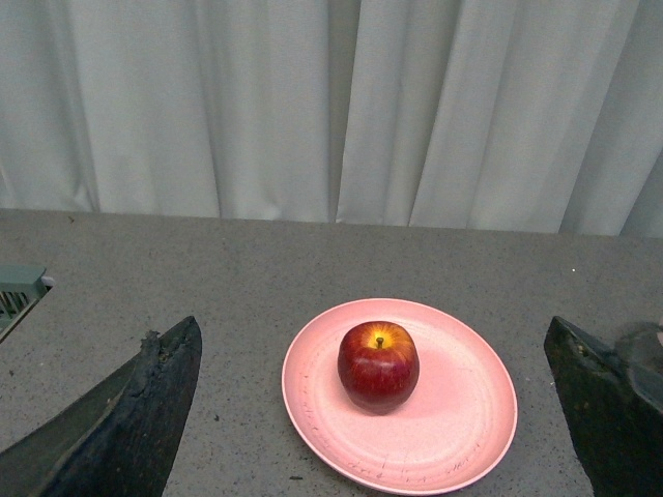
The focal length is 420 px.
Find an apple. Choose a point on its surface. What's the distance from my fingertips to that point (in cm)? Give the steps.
Where the fingertips would meet: pixel (372, 329), depth ≈ 10.2 cm
Apple: pixel (378, 357), depth ≈ 36.7 cm
Ahead = object depth - fingertip depth = 36.7 - 10.2 = 26.5 cm
Right of the fingertips ≈ 3.2 cm
Down from the fingertips ≈ 7.3 cm
Straight-line distance = √(ahead² + right² + down²) = √(26.5² + 3.2² + 7.3²) = 27.7 cm
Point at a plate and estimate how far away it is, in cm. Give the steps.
Pixel: (433, 445)
Opposite edges: (290, 346), (508, 447)
Apparent size = √((508 - 290)² + (447 - 346)²) = 240 px
True size ≈ 22.3 cm
Distance from the camera = focal length · true size / apparent size = 420 · 22.3 / 240 = 39.0 cm
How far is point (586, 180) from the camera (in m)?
0.69
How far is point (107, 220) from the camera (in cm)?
69.3
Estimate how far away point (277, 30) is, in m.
0.55
